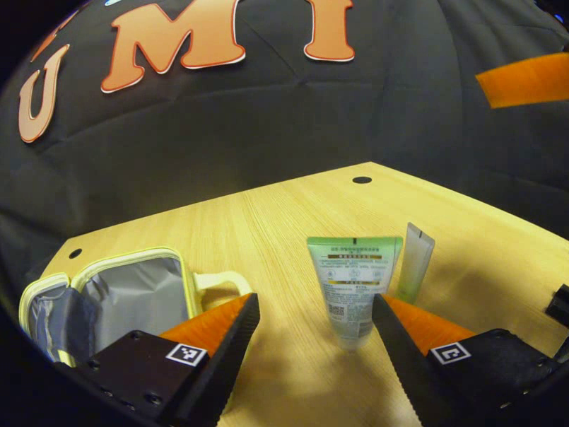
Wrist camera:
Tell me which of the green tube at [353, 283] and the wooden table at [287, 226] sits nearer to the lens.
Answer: the green tube
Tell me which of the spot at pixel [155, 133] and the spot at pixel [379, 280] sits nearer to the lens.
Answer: the spot at pixel [379, 280]
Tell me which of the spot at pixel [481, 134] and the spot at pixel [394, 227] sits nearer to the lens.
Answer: the spot at pixel [394, 227]
